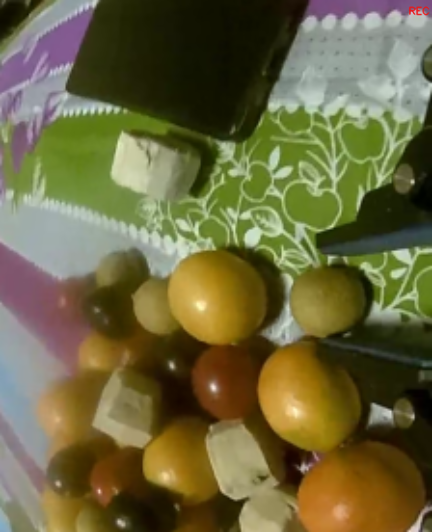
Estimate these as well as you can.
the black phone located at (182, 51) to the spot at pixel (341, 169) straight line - 9.8 centimetres
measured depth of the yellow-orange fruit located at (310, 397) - 11.7 centimetres
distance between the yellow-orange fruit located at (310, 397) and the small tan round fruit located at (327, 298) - 3.2 centimetres
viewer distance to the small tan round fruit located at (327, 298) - 11.2 centimetres
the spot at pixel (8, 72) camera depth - 34.8 centimetres
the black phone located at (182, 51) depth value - 16.4 centimetres
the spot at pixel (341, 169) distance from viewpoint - 12.3 centimetres
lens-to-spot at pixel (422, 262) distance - 10.5 centimetres
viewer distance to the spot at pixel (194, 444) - 13.8 centimetres
